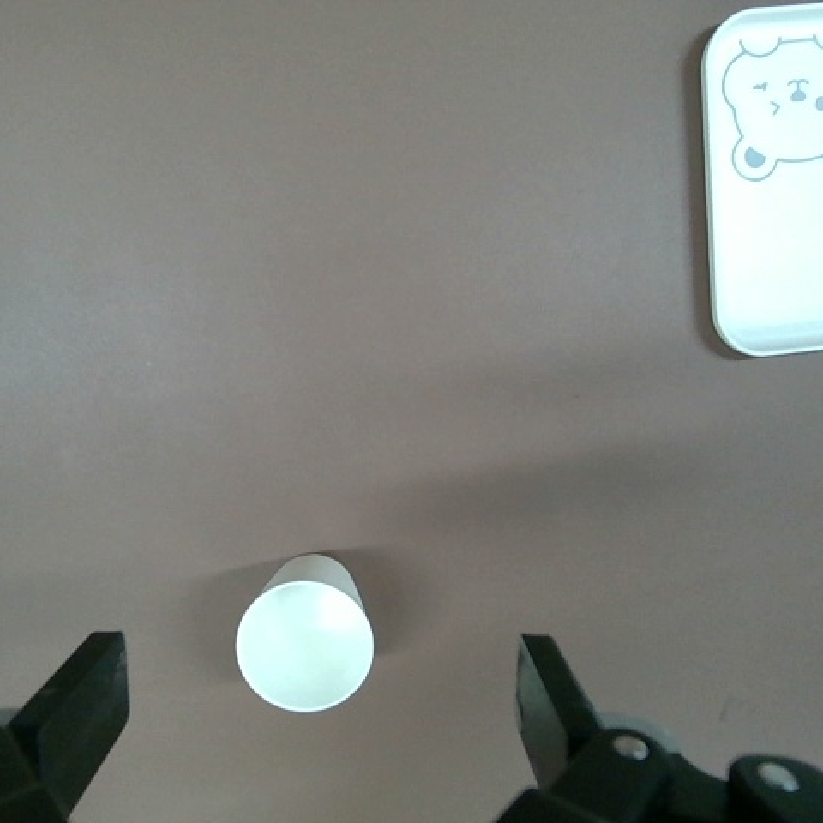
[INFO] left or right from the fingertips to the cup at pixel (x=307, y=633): left
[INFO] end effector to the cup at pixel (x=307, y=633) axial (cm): 20.6
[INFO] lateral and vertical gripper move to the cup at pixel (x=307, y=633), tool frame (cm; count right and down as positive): -2.2, 7.8
